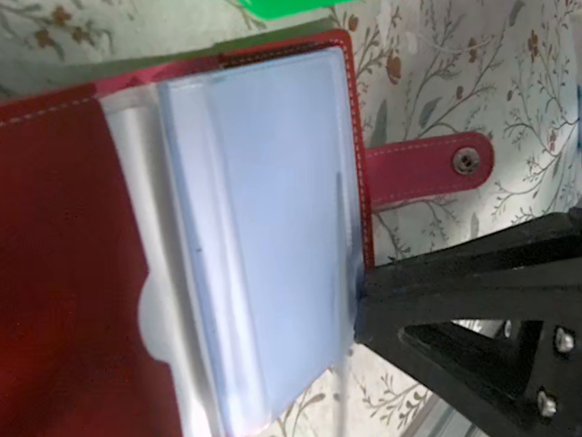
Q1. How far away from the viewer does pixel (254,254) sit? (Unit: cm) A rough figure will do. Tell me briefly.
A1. Close to 17 centimeters.

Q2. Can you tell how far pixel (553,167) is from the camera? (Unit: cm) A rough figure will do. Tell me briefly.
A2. Maybe 43 centimeters.

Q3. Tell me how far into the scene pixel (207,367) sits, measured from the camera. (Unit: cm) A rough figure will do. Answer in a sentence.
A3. That's 16 centimeters.

